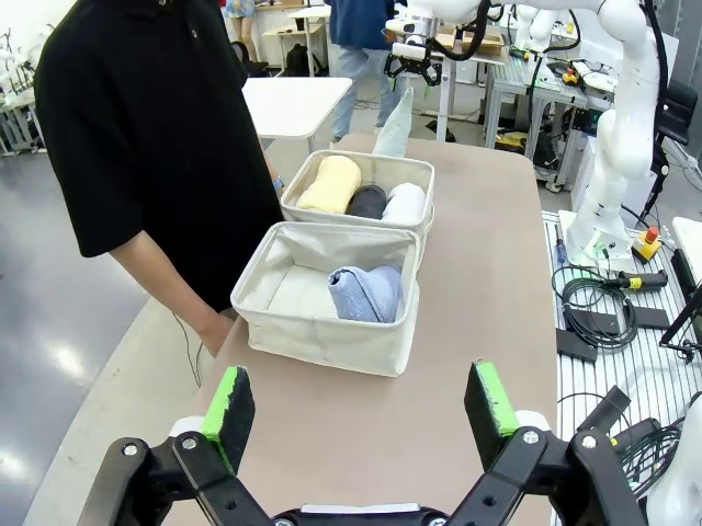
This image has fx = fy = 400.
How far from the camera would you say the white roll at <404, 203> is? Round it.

0.79 meters or so.

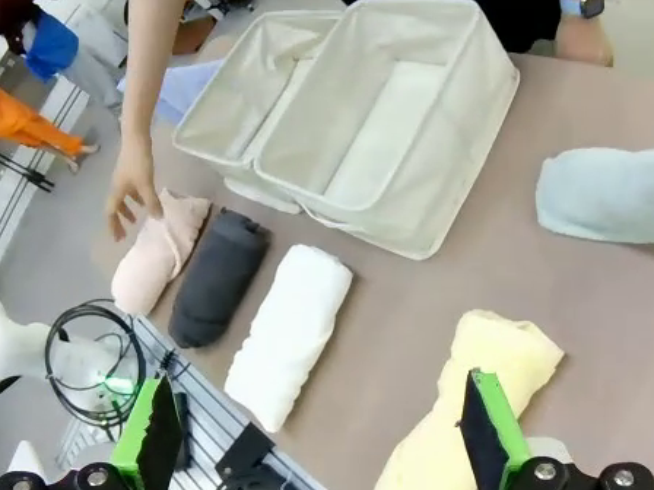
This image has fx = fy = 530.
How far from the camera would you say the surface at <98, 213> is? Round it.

3.12 meters or so.

